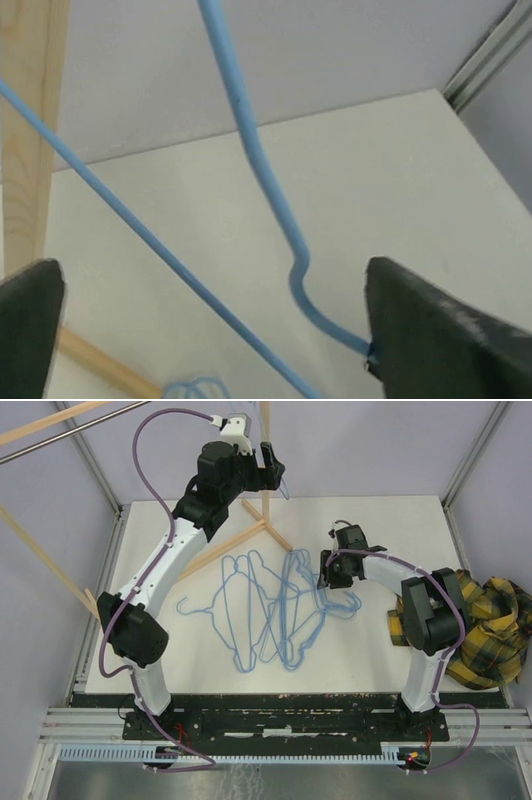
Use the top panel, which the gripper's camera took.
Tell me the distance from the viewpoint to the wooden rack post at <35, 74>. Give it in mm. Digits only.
231

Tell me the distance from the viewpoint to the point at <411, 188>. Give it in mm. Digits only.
700

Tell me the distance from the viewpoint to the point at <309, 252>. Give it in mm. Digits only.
603

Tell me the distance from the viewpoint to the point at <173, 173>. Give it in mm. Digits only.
597

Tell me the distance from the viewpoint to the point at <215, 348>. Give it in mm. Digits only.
518

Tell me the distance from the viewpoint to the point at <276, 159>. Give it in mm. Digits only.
653

